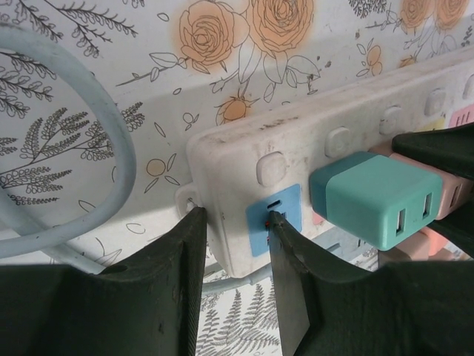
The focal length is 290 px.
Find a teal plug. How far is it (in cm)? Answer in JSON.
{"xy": [382, 198], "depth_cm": 11.9}
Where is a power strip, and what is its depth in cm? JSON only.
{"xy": [244, 162], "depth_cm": 12.8}
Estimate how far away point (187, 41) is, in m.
0.126
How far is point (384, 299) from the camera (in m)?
0.035
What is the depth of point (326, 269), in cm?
7.2
